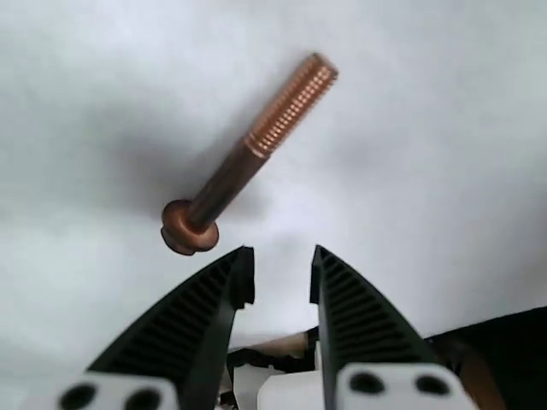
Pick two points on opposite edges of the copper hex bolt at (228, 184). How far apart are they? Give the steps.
Actual size: about 7.8 cm
Opposite edges: (169, 247), (337, 70)
Size in pixels = sqrt((337 - 169)^2 + (247 - 70)^2) = 244 px
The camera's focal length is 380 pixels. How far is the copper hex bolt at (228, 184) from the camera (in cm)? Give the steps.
Depth = focal length * actual size / size in pixels = 380 * 7.8 / 244 = 12.1 cm
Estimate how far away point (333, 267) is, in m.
0.12
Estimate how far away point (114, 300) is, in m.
0.18
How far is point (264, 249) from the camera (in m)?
0.16
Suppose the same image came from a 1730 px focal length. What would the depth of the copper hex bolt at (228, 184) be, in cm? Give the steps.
Depth = focal length * actual size / size in pixels = 1730 * 7.8 / 244 = 55.3 cm
